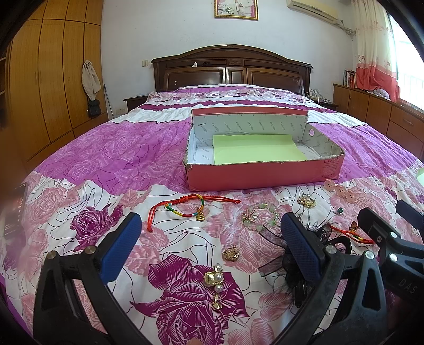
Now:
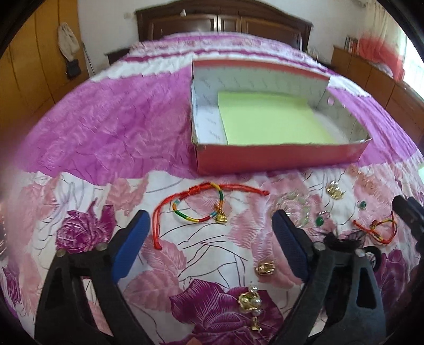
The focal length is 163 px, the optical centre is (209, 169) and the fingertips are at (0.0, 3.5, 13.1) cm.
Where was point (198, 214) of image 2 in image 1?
[184, 213]
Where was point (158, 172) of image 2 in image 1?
[159, 185]
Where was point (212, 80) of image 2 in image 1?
[207, 125]
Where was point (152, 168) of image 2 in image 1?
[155, 183]
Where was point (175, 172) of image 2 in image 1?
[171, 187]
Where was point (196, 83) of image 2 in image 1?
[195, 128]
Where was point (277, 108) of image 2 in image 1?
[263, 145]
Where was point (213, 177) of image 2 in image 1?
[200, 192]
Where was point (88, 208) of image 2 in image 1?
[103, 208]
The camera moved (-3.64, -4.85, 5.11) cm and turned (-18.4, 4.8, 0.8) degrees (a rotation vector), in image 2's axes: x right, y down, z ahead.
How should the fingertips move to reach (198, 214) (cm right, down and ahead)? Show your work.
Same point in image 1: (184, 213)
Lens distortion: small
Corrected for the turn = (184, 213) rotated by (18.4, -4.8, -0.8) degrees = (171, 160)
Parallax in y = 160 - 214 = -54 px
Pixels from centre = 160 - 169 = -9 px
Depth = (focal length · move down - pixels from centre · move ahead) / parallax = (163 · (-4.85) - (-9) · 5.11) / (-54) = (-790.55 - (-45.99)) / (-54) = -744.56 / (-54) = 13.8 cm
Right of the camera = (x - centre x) · depth / focal length = (198 - 209) · 13.8 / 163 = -0.9 cm
Down from the camera = (y - centre y) · depth / focal length = (214 - 169) · 13.8 / 163 = 3.8 cm
From the fingertips = (right, down, depth) - fingertips = (-0.9, 3.8, 13.8) - (0.0, 3.5, 13.1) = (-0.9, 0.3, 0.7) cm
Between the fingers? maybe
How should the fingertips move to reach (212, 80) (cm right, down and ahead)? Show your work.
Same point in image 1: (207, 125)
Lens distortion: large, but it mostly cancels out here
Corrected for the turn = (207, 125) rotated by (18.4, -4.8, -0.8) degrees = (191, 61)
Parallax in x = 191 - 212 = -21 px
Pixels from centre = 191 - 209 = -18 px
Depth = (focal length · move right - pixels from centre · move ahead) / parallax = (163 · (-3.64) - (-18) · 5.11) / (-21) = (-593.32 - (-91.98)) / (-21) = -501.34 / (-21) = 23.9 cm
Right of the camera ≈ 0.5 cm
Down from the camera ≈ -14.6 cm
From the fingertips = (right, down, depth) - fingertips = (0.5, -14.6, 23.9) - (0.0, 3.5, 13.1) = (0.5, -18.1, 10.8) cm
Between the fingers? no
